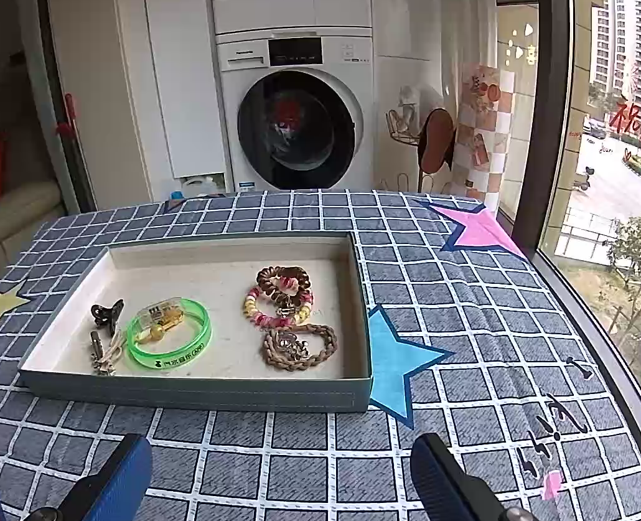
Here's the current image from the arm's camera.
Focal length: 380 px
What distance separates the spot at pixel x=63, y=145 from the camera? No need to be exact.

113 centimeters

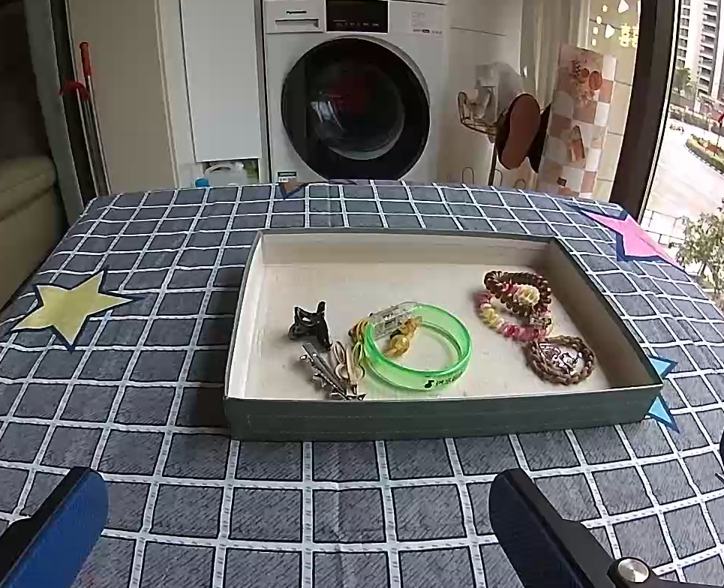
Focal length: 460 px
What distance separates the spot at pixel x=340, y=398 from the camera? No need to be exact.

29 centimeters

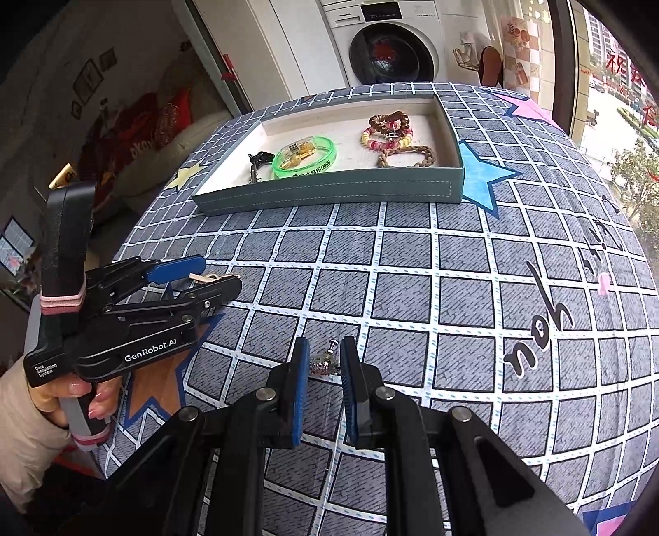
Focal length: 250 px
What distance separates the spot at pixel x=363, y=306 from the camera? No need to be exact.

16 centimeters

